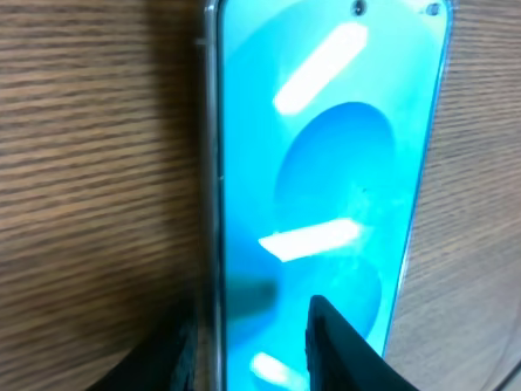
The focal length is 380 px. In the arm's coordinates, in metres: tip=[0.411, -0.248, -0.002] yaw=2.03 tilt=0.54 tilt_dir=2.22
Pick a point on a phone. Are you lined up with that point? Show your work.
Phone: at (322, 43)
Spot straight below the gripper: (245, 309)
Error right in the image ≈ 0.018 m
Error up in the image ≈ 0.064 m
Image right, in the arm's axes = (cos(yaw), sin(yaw)) = (cos(2.03), sin(2.03)) = (-0.443, 0.896)
Image up, in the arm's axes = (-sin(yaw), cos(yaw)) = (-0.896, -0.443)
Move = error right × image right + error up × image up = 0.018 × (-0.443, 0.896) + 0.064 × (-0.896, -0.443) = (-0.065, -0.012) m
Goal = tip + move = (0.411, -0.248) + (-0.065, -0.012) = (0.346, -0.260) m
Length of the move = √((-0.065)² + (-0.012)²) = 0.066 m
Lined up (within 0.02 m)? 0.066 ≥ 0.02, so no
